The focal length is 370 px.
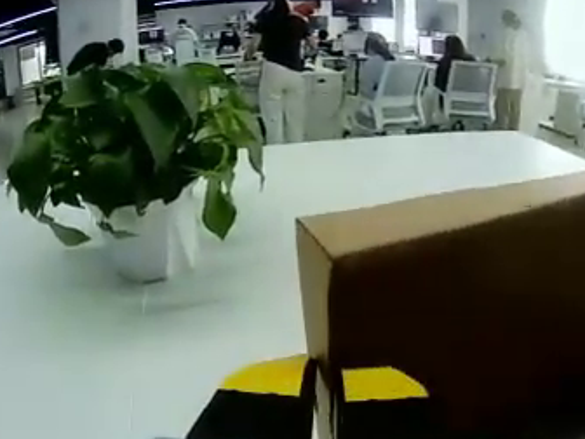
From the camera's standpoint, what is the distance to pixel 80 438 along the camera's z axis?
0.265 metres

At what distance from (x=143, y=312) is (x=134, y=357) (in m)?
0.078

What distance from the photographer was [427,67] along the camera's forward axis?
2533 mm

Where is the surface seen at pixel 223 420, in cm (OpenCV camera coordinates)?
(-1.7, 4.7, 7.6)

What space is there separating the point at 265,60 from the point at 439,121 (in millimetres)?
1625

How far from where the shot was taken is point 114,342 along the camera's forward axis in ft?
1.263

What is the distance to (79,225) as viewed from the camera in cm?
64.3

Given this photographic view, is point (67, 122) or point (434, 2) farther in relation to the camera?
point (434, 2)

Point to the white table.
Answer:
[13,344]

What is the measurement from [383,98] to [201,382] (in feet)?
8.430

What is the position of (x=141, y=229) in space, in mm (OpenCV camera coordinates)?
(-192, 15, 440)

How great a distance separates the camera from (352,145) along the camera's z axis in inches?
39.53

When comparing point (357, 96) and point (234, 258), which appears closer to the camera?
point (234, 258)

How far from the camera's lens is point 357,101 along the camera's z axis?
280.0 centimetres

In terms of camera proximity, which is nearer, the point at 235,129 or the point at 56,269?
the point at 235,129

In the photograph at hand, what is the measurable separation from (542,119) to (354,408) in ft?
16.335

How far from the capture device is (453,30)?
124.75 inches

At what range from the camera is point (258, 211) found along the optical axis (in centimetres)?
67.0
